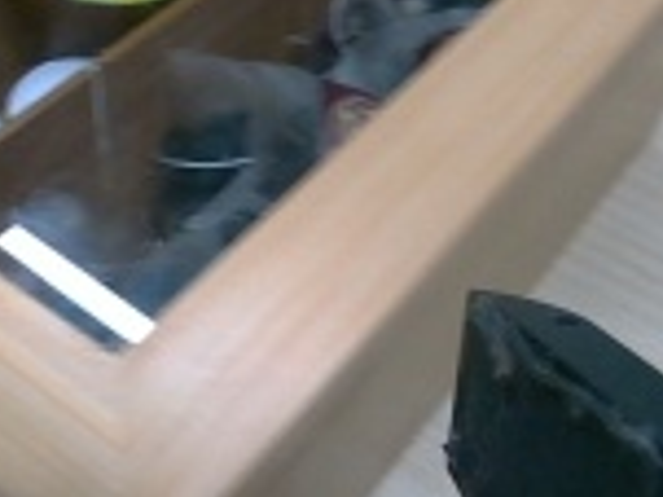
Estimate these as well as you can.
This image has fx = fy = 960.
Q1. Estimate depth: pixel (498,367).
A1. About 9.4 cm.

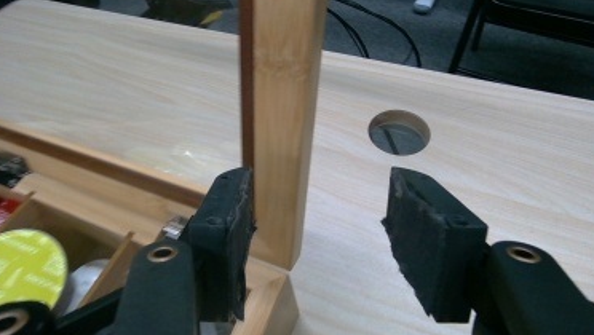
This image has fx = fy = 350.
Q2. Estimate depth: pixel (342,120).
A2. About 30.2 cm.

